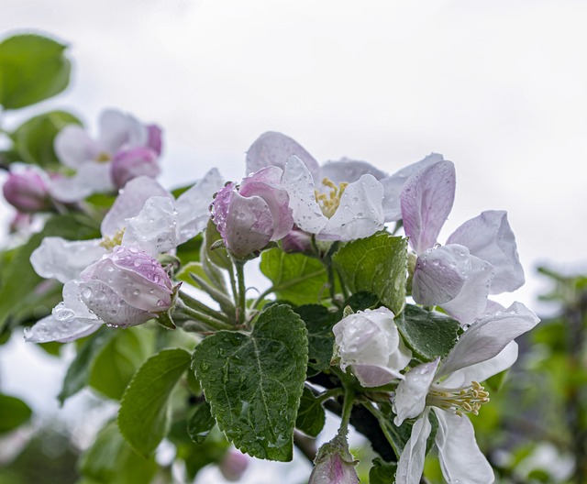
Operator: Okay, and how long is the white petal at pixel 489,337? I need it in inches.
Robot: Roughly 1.0 inches.
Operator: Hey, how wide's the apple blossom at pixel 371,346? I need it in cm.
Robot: About 1.6 centimetres, judging by the image.
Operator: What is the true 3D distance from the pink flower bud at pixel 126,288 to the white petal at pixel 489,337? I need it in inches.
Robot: Looks like 3.2 inches.
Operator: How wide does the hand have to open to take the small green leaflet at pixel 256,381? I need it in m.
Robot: About 0.023 metres, judging by the image.
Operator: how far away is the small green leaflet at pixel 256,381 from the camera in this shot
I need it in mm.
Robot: Looks like 245 millimetres.
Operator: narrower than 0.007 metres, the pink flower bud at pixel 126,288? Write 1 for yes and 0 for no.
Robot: 0
